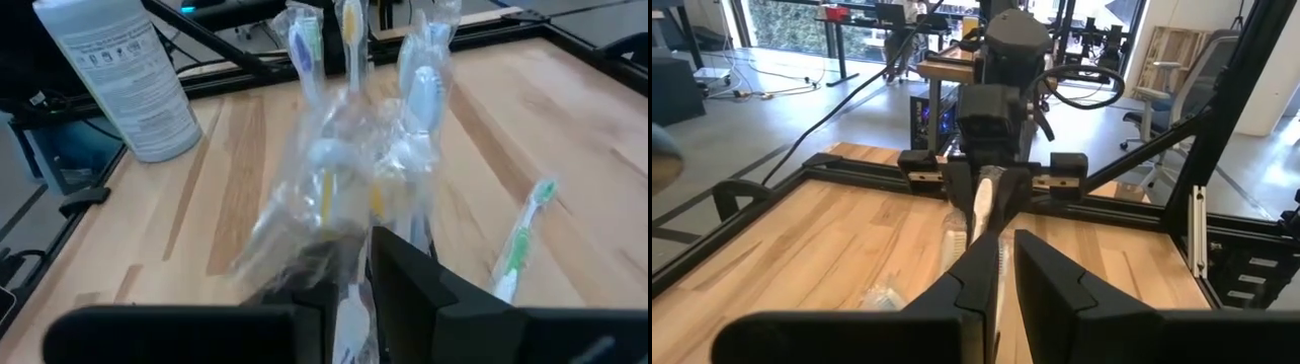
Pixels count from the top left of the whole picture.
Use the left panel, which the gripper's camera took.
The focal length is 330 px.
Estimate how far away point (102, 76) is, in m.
0.391
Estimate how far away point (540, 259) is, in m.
0.273
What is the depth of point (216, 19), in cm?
89.1
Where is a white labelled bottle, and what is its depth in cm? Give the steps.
Position in the image: (127, 75)
Edges: (89, 90), (160, 41)
Apparent span = √((160 - 89)² + (90 - 41)²) = 86 px
Physical span ≈ 10.7 cm
Depth = focal length · physical span / apparent span = 330 · 10.7 / 86 = 41.1 cm
